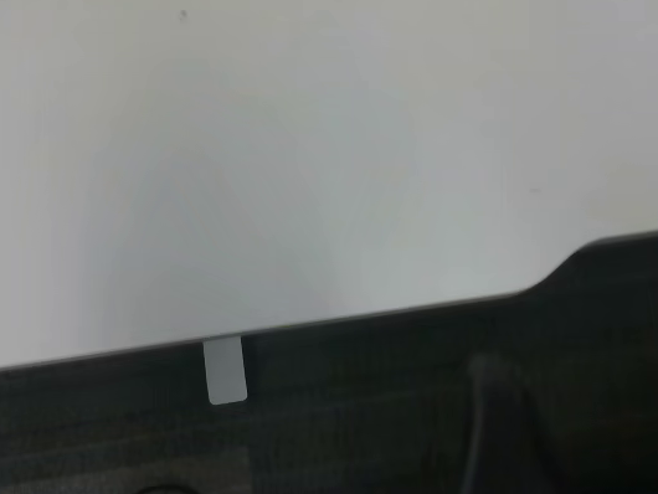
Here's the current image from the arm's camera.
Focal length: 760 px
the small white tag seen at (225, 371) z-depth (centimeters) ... 142.0
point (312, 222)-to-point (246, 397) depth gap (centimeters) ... 92.4
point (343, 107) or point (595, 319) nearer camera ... point (343, 107)
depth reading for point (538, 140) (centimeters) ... 48.9
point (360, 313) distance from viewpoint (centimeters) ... 46.8
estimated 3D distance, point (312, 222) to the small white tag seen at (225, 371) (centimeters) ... 99.0
